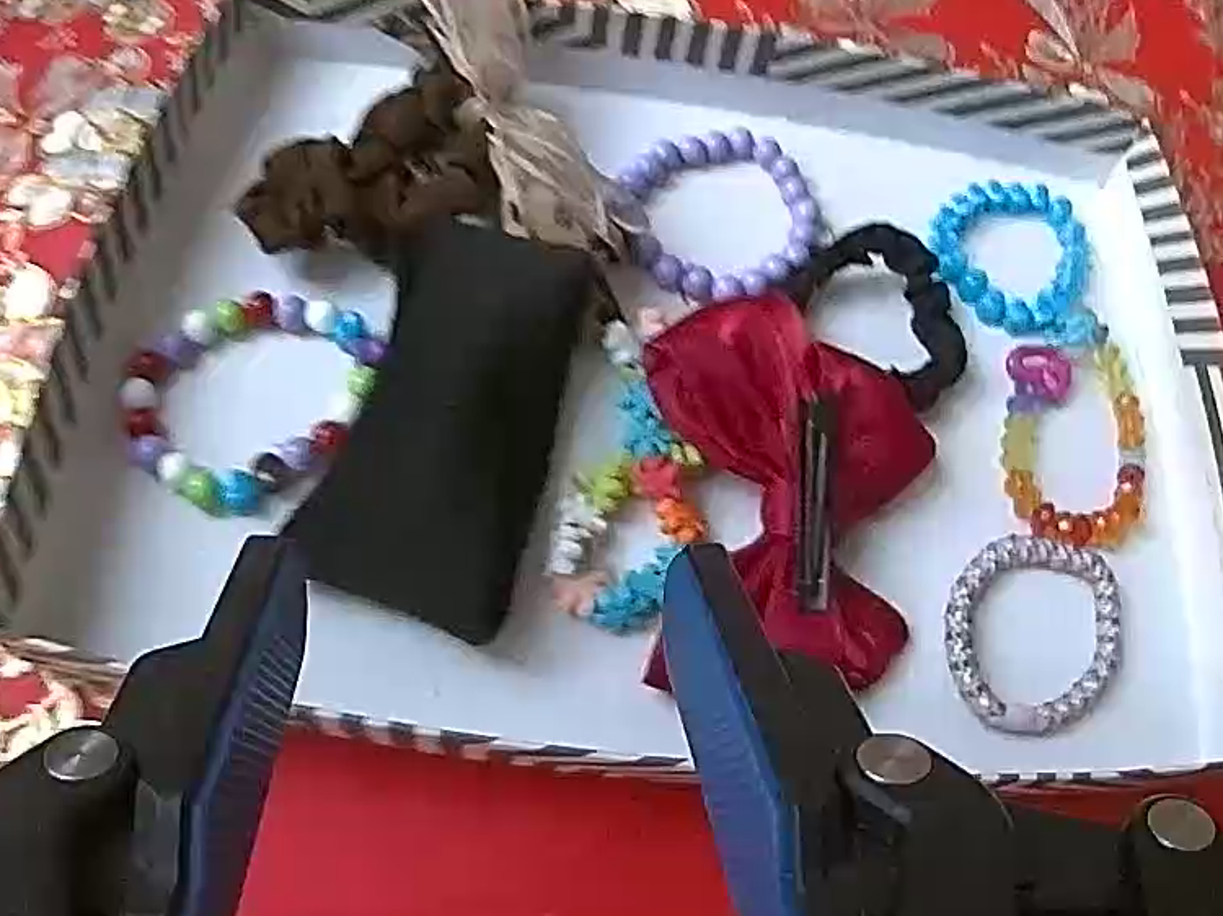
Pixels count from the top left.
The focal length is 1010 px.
Question: If I poke the black pouch on its left side, will it slide toward the centre of the photo?
Answer: yes

Question: Which would be the incorrect pick if the instruction was 'take the one on the left in this view', the red bow clip or the brown scrunchie at (x=415, y=160)?
Answer: the red bow clip

Question: With a barrier placed midway between the red bow clip and the black pouch, which side of it in the image, right or left, would the arm reach to grab the black pouch?
Answer: left

